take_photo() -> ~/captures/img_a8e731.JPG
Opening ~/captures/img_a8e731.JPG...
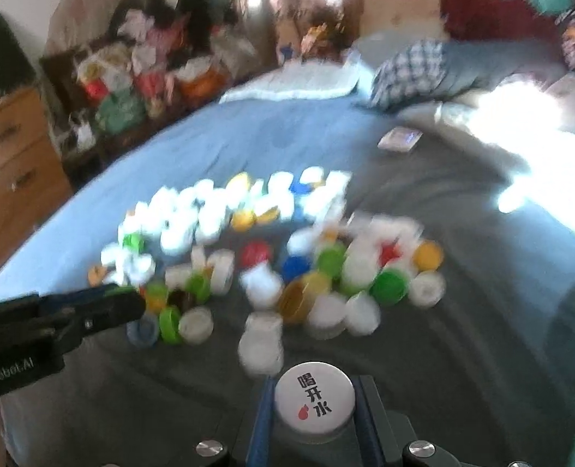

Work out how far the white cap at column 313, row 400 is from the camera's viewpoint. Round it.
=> ~0.10 m
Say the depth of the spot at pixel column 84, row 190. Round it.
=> ~0.61 m
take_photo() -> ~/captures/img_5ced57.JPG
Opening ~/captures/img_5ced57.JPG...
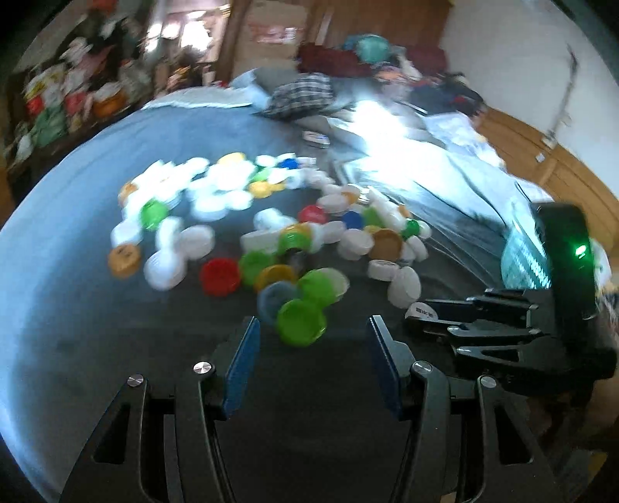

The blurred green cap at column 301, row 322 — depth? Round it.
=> ~0.15 m
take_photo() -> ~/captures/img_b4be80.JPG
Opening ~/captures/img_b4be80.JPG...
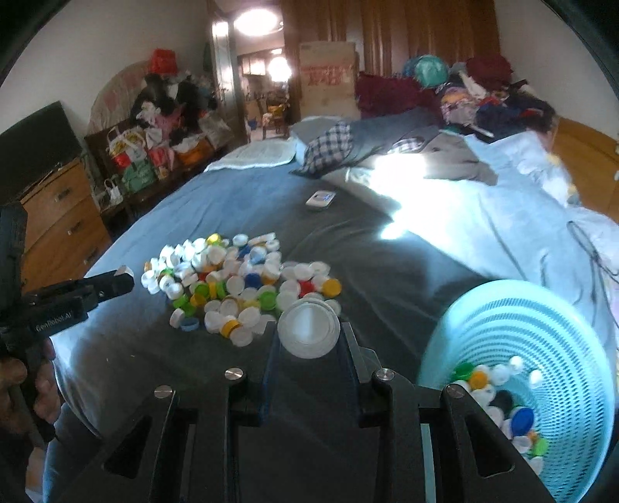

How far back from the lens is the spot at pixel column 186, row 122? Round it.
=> ~1.46 m
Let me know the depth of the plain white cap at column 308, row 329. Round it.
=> ~0.11 m
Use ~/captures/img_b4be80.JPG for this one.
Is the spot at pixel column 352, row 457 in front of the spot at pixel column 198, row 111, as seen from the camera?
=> Yes
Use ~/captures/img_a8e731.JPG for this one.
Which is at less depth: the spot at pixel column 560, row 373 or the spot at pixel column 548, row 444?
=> The spot at pixel column 548, row 444
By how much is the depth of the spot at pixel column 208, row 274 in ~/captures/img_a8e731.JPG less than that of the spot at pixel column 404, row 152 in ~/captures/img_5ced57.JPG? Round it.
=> 0.29 m
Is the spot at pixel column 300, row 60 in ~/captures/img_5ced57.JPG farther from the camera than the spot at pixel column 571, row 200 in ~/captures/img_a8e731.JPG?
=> Yes
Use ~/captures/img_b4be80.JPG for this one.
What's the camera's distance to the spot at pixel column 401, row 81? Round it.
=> ~1.20 m
